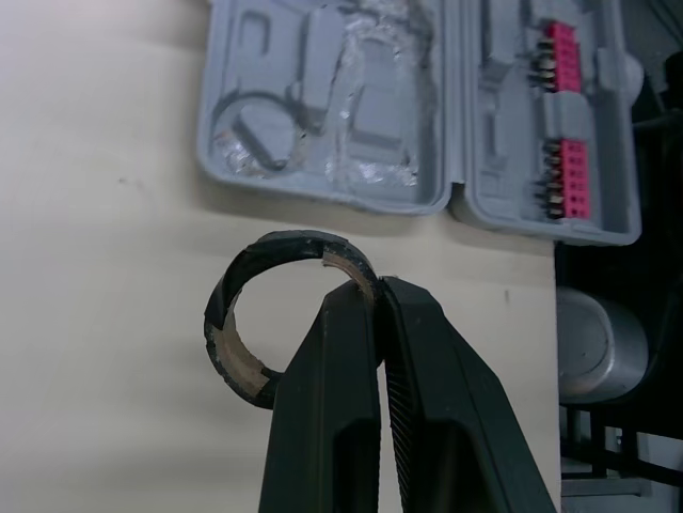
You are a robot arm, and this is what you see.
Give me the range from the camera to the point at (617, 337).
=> 30.3 cm.
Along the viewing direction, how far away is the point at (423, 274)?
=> 21.6 cm.
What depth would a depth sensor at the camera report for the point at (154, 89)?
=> 18.9 cm.
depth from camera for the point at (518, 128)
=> 24.1 cm.
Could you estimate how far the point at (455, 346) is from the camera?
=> 7.1 cm.
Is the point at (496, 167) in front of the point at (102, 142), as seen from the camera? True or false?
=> False.
